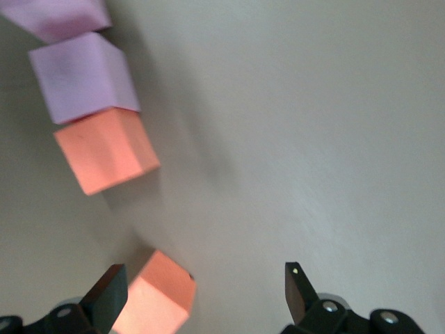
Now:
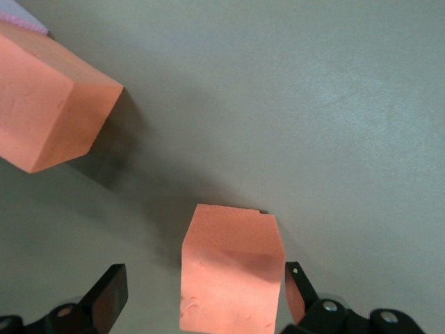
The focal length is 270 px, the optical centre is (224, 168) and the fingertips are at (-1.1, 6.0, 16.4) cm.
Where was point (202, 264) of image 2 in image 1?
[143, 294]
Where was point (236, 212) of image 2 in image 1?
[176, 270]
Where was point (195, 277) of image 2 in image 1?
[135, 299]
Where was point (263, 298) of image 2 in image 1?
[162, 329]
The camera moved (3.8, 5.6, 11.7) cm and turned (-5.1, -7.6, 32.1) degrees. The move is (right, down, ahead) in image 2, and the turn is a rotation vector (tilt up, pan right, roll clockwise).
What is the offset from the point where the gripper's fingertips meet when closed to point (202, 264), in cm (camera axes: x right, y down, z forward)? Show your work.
Match in image 1: (143, 294)
Lens distortion: small
Corrected for the turn = (143, 294) rotated by (5.1, 7.6, -32.1) degrees = (249, 278)
Parallax in x = 249 − 202 = 47 px
Pixels from centre = 249 − 224 = 25 px
Depth = (focal length × move right − pixels from centre × move ahead) ÷ parallax = (270 × 3.8 − 25 × 11.7) ÷ 47 = (1026 − 292.5) ÷ 47 = 733.5 ÷ 47 = 15.6 cm
Right of the camera = (x − centre x) × depth ÷ focal length = (202 − 224) × 15.6 ÷ 270 = -1.3 cm
Down from the camera = (y − centre y) × depth ÷ focal length = (264 − 168) × 15.6 ÷ 270 = 5.5 cm
From the fingertips = (right, down, depth) − fingertips = (-1.3, 5.5, 15.6) − (-1.1, 6.0, 16.4) = (-0.2, -0.5, -0.8) cm
Between the fingers? yes
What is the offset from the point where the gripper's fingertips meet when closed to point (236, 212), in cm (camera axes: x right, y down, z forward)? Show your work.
Match in image 1: (176, 270)
Lens distortion: small
Corrected for the turn = (176, 270) rotated by (5.1, 7.6, -32.1) degrees = (264, 244)
Parallax in y = 244 − 212 = 32 px
Pixels from centre = 244 − 168 = 76 px
Depth = (focal length × move down − pixels from centre × move ahead) ÷ parallax = (270 × 5.6 − 76 × 11.7) ÷ 32 = (1512 − 889.2) ÷ 32 = 622.8 ÷ 32 = 19.5 cm
Right of the camera = (x − centre x) × depth ÷ focal length = (236 − 224) × 19.5 ÷ 270 = 0.9 cm
Down from the camera = (y − centre y) × depth ÷ focal length = (212 − 168) × 19.5 ÷ 270 = 3.2 cm
From the fingertips = (right, down, depth) − fingertips = (0.9, 3.2, 19.5) − (-1.1, 6.0, 16.4) = (2.0, -2.8, 3.1) cm
Between the fingers? no
